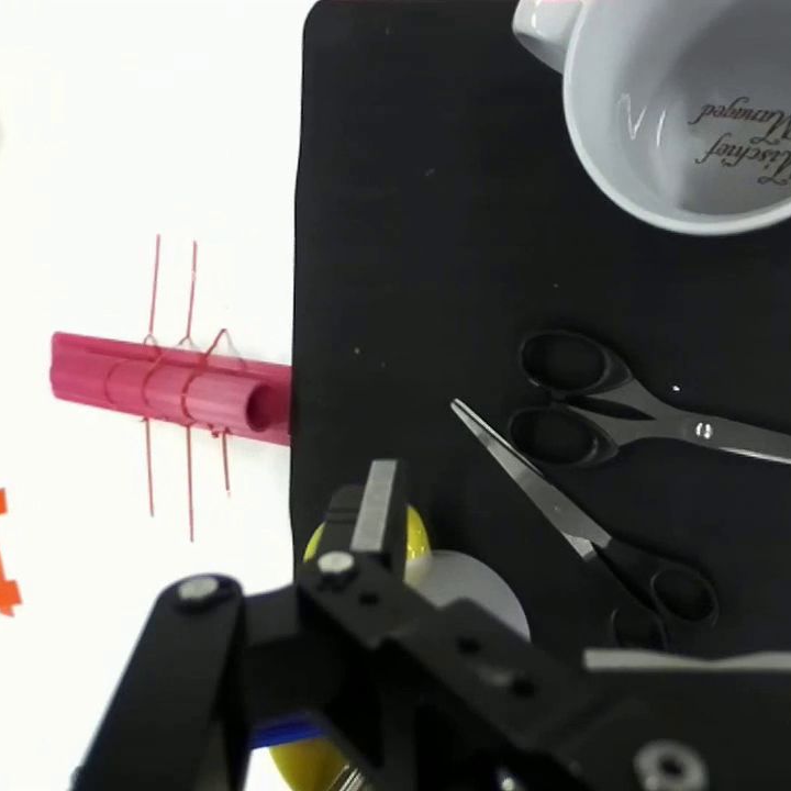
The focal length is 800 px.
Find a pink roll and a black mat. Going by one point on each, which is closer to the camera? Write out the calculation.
Pink roll: pixel (164, 385), depth ≈ 43.0 cm
Black mat: pixel (405, 276), depth ≈ 38.1 cm
Compare the depths: 38.1 < 43.0
Closer: black mat
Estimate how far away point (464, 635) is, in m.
0.10
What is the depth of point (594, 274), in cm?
34.1
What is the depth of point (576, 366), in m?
0.34
